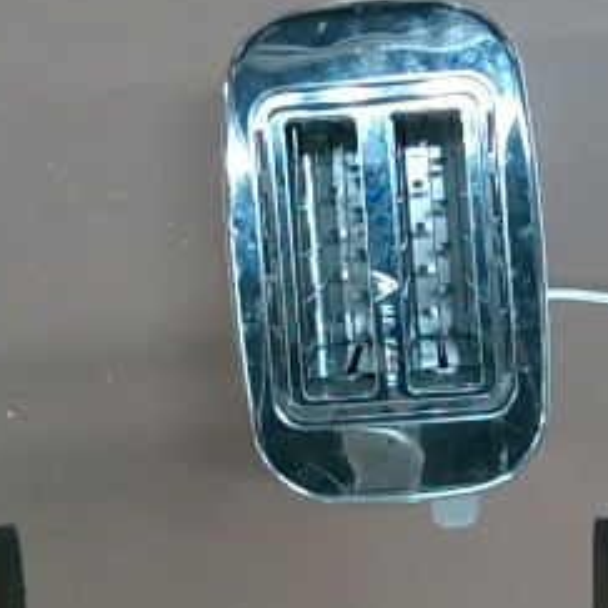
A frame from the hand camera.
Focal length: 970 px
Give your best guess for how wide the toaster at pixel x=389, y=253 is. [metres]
~0.154 m
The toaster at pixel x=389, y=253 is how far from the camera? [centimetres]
~47.5 cm
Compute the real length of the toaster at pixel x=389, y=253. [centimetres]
~24.7 cm
